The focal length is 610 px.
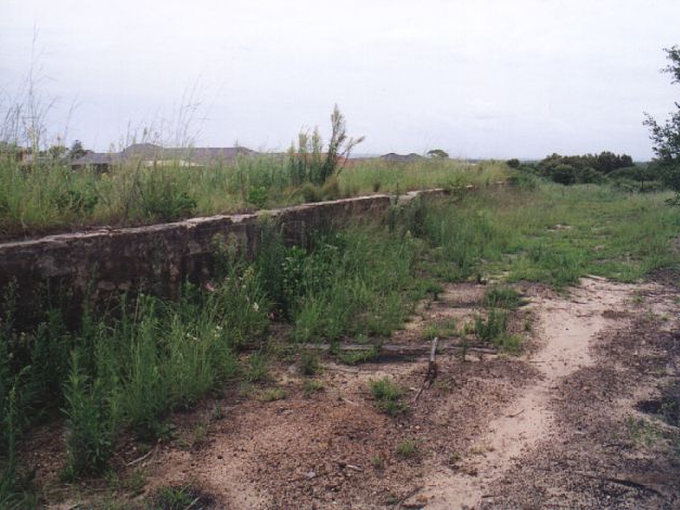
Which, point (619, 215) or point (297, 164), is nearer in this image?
point (297, 164)

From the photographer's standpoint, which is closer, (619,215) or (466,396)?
(466,396)

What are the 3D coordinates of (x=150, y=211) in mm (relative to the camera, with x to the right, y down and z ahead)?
(-1450, -336, 4629)

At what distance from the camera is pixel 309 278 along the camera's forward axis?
5.12 meters

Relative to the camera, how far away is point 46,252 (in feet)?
11.2

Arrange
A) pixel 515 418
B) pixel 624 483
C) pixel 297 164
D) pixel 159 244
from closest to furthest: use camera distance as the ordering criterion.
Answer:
pixel 624 483, pixel 515 418, pixel 159 244, pixel 297 164

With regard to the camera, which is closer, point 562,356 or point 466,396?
point 466,396

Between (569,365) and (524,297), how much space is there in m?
1.75

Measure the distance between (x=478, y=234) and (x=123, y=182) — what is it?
17.8 ft

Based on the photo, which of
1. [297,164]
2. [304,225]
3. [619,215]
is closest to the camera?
[304,225]

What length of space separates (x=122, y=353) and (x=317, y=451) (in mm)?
1319

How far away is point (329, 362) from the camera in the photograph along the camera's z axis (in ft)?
13.1

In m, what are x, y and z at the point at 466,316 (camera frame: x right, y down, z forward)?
(1.05, 0.51, 5.07)

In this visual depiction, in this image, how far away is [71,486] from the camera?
2518 mm

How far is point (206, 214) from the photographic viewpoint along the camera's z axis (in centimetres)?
507

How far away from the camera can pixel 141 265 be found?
4.02 m

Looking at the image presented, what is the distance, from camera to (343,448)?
2.90 metres

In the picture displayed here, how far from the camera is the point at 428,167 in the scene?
12.8 metres

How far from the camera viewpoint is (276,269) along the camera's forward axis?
509 centimetres

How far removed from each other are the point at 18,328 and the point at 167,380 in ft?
2.79

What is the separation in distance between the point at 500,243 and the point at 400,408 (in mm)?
5499

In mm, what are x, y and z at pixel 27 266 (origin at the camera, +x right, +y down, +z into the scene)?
(-1722, 63, 3326)

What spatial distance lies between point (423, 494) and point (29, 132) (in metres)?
3.94
